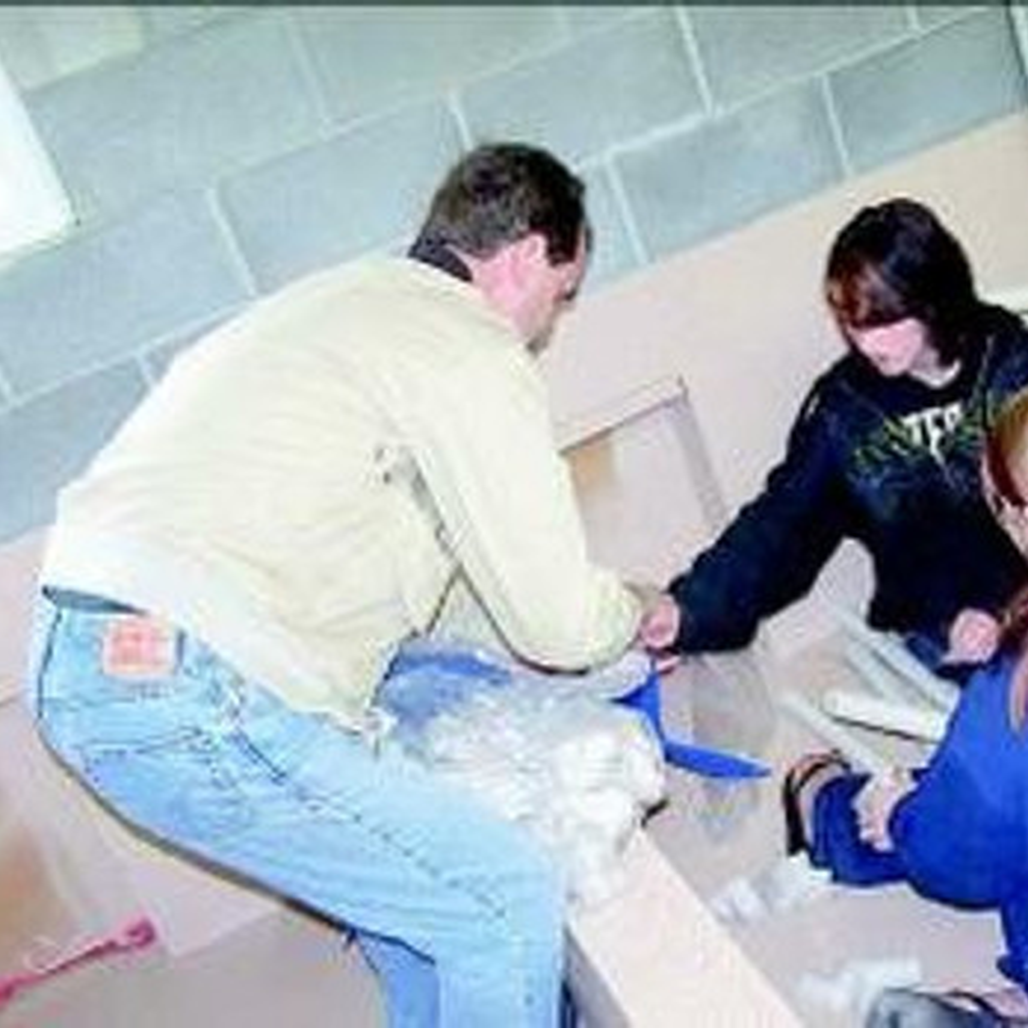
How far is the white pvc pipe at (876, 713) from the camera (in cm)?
222.5
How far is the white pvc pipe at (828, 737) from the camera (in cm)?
234.6
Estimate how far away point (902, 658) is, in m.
2.439
